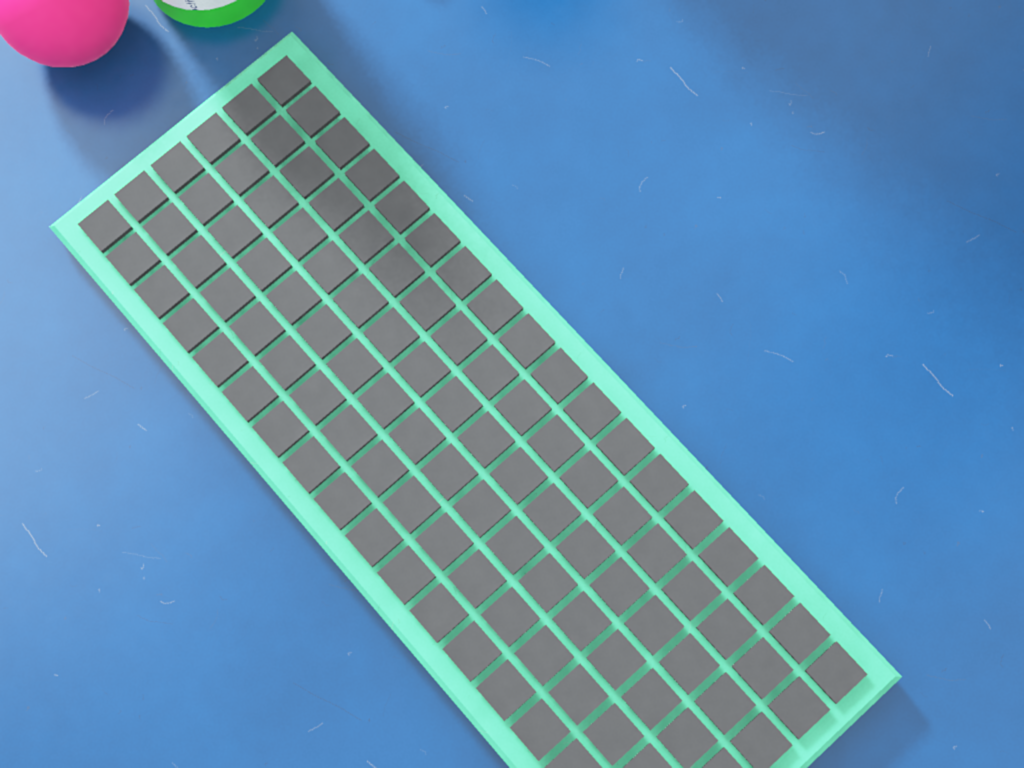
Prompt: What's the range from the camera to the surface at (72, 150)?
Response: 588 millimetres

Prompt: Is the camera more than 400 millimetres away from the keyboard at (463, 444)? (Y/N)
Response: Y

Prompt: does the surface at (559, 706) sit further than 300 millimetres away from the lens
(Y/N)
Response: Y

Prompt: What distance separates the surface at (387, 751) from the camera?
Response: 523 millimetres

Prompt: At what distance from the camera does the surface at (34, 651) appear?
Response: 537 millimetres

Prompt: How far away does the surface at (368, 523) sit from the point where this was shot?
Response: 527 millimetres

